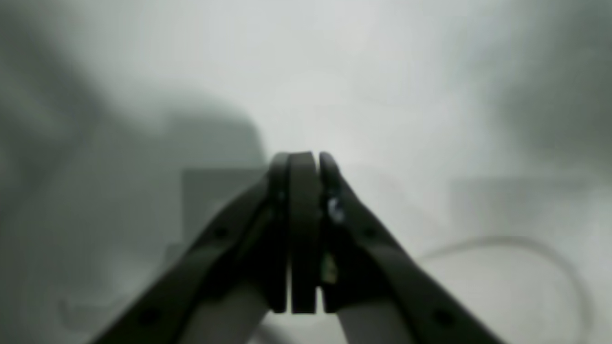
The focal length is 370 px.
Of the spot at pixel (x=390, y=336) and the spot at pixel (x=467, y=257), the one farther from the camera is the spot at pixel (x=467, y=257).
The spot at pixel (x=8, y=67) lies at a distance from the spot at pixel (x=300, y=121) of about 5.6 inches.
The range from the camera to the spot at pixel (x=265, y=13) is 5.9 inches.
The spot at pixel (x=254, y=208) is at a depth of 3.6 inches.
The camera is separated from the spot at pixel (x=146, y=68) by 6.5 inches.
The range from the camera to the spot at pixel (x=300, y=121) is 6.2 inches.
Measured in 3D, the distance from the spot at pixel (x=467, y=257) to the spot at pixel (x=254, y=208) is 4.3 inches.
